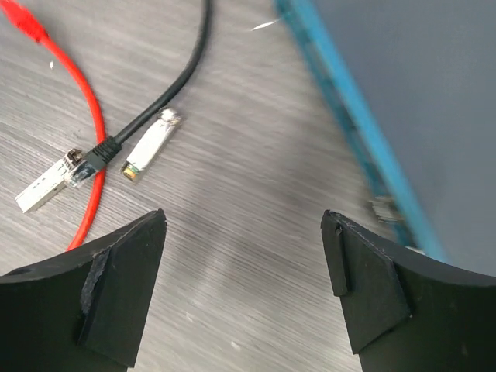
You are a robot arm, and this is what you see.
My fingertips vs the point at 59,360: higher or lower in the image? Higher
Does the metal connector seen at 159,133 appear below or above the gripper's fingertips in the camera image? Above
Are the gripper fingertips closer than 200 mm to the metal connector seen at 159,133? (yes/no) Yes
